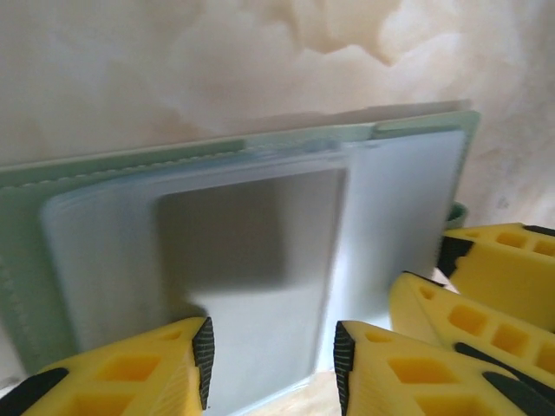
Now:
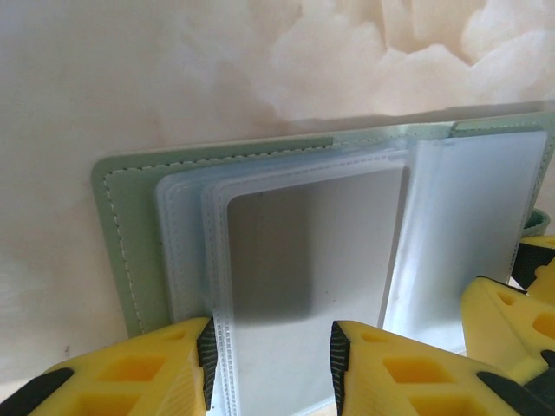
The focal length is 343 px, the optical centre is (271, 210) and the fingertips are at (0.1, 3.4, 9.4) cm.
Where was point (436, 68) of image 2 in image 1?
[355, 69]
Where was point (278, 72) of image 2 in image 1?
[180, 73]
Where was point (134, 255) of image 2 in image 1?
[23, 284]
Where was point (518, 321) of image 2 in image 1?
[435, 314]
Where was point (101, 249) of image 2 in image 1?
out of view
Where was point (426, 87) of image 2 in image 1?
[346, 88]
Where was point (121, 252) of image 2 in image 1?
[5, 282]
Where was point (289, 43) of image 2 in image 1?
[189, 43]
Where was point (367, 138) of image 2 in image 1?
[284, 141]
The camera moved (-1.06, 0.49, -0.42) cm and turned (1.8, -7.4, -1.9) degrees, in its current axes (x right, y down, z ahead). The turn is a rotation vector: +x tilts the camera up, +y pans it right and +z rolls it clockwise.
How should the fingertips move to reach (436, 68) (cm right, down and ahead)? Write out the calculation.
Same point in image 1: (355, 69)
Lens distortion: small
With the camera's turn undone = (355, 69) rotated by (-1.8, 7.4, 1.9) degrees = (407, 80)
Parallax in x = 407 - 436 = -29 px
Pixels from centre = 407 - 271 = 136 px
Depth = (focal length × move right - pixels from centre × move ahead) / parallax = (343 × (-1.06) - 136 × (-0.42)) / (-29) = (-363.58 - (-57.12)) / (-29) = -306.46 / (-29) = 10.6 cm
Right of the camera ≈ 5.2 cm
Down from the camera ≈ -4.5 cm
From the fingertips = (right, down, depth) - fingertips = (5.2, -4.5, 10.6) - (0.1, 3.4, 9.4) = (5.1, -7.9, 1.2) cm
Between the fingers? no
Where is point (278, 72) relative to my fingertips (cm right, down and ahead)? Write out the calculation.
Same point in image 1: (180, 73)
Lens distortion: small
With the camera's turn undone = (180, 73) rotated by (-1.8, 7.4, 1.9) degrees = (231, 86)
Parallax in x = 231 - 278 = -47 px
Pixels from centre = 231 - 271 = -40 px
Depth = (focal length × move right - pixels from centre × move ahead) / parallax = (343 × (-1.06) - (-40) × (-0.42)) / (-47) = (-363.58 - 16.8) / (-47) = -380.38 / (-47) = 8.1 cm
Right of the camera = (x - centre x) × depth / focal length = (278 - 271) × 8.1 / 343 = 0.2 cm
Down from the camera = (y - centre y) × depth / focal length = (72 - 210) × 8.1 / 343 = -3.3 cm
From the fingertips = (right, down, depth) - fingertips = (0.2, -3.3, 8.1) - (0.1, 3.4, 9.4) = (0.1, -6.7, -1.3) cm
Between the fingers? no
